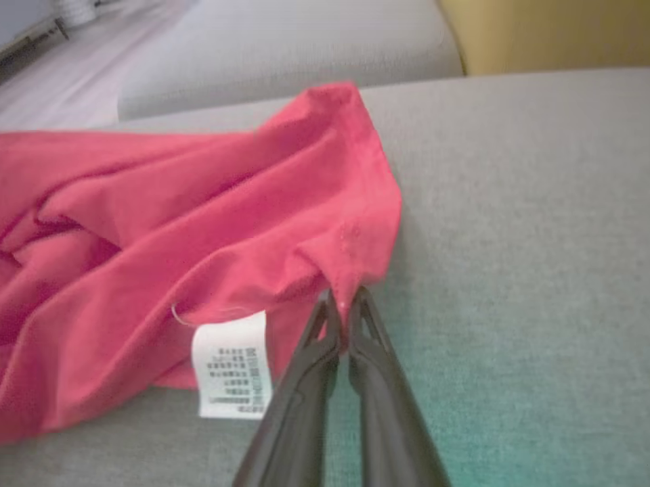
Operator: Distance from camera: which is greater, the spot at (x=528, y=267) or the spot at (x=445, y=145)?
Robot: spot at (x=445, y=145)
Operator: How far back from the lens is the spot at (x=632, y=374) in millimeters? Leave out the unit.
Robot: 118
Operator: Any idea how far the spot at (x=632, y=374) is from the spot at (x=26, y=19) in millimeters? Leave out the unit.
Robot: 3340
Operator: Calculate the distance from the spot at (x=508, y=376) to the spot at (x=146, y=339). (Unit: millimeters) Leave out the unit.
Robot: 145
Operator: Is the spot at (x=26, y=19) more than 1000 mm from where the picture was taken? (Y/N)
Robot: Y.
